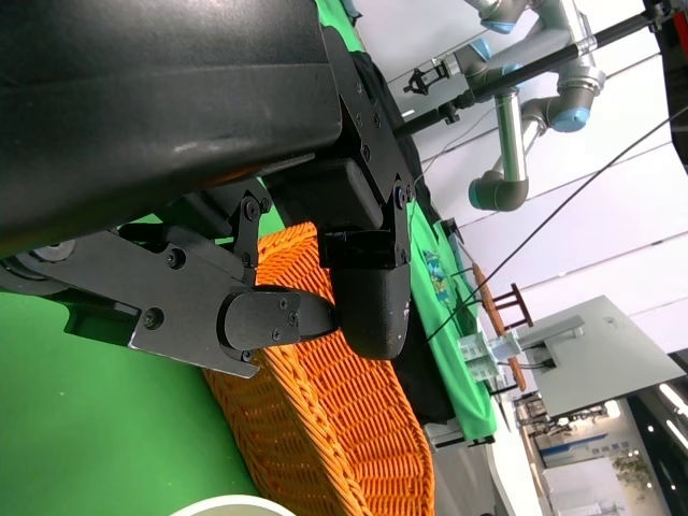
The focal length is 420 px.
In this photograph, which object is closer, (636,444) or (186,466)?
(186,466)

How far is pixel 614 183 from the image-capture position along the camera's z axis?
69.65 inches

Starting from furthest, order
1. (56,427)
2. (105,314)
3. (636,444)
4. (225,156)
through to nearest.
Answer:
(636,444) → (56,427) → (105,314) → (225,156)

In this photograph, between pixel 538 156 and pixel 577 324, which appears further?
pixel 538 156

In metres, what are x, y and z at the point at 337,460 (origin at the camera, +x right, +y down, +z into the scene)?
(-0.009, 0.129, 0.268)

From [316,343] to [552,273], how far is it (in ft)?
5.53

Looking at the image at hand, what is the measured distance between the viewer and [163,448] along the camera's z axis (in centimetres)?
26.5

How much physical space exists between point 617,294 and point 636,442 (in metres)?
3.52

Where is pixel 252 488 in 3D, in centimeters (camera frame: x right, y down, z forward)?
(-7.6, 17.5, 31.9)

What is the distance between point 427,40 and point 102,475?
5.910 ft

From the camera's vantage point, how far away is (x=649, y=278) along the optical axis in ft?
5.98

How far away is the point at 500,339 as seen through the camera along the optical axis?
929 millimetres

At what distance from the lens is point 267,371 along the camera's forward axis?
281 mm

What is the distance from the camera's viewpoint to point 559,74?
1.46 metres

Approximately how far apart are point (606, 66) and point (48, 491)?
1.99m

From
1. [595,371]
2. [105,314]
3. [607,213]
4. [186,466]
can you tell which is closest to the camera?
[105,314]

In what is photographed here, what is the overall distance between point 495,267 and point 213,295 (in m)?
1.99

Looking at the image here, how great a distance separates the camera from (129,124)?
6.1cm

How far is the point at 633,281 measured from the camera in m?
1.83

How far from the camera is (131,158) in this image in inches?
2.45

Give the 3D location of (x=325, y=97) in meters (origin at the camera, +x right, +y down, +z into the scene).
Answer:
(-0.006, -0.038, 0.099)

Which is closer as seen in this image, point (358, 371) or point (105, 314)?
point (105, 314)

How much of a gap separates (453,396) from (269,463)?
26.25 inches
